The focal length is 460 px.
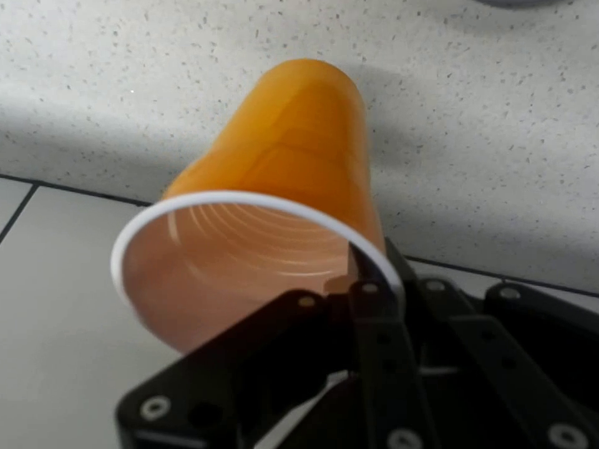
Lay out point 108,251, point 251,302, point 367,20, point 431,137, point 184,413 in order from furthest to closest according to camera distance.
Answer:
point 108,251 → point 431,137 → point 367,20 → point 251,302 → point 184,413

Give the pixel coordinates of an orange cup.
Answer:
(300, 137)

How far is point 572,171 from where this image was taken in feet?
1.035

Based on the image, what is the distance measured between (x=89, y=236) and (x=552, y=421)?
1.126 ft

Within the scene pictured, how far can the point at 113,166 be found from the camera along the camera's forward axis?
347 mm

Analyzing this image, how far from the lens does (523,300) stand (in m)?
0.119

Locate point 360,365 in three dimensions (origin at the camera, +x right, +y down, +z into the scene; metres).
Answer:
(0.012, 0.027, 0.087)

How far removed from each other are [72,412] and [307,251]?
18.4 centimetres

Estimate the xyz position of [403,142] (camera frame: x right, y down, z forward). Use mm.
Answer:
(70, -56, 309)

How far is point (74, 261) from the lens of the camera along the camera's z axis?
0.333 metres

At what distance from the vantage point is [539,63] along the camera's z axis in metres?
0.260

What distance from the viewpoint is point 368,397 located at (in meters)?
0.078

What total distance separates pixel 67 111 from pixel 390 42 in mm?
220

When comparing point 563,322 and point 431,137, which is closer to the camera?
point 563,322

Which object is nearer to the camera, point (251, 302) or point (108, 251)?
point (251, 302)

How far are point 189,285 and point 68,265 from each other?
19.9cm

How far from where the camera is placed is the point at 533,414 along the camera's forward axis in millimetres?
75

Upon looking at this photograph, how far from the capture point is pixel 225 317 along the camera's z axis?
0.181 m
